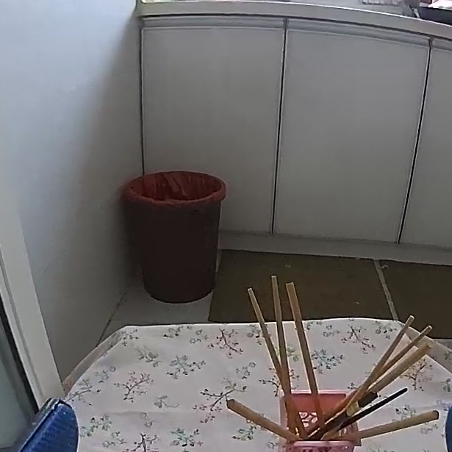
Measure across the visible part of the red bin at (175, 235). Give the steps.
Real size ≈ 37.2 cm
Edge pixels: (173, 171), (173, 303)
Size in pixels = 303 - 171 = 132 px
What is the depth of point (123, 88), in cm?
105.2
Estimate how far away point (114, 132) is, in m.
1.029
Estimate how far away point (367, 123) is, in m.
1.203
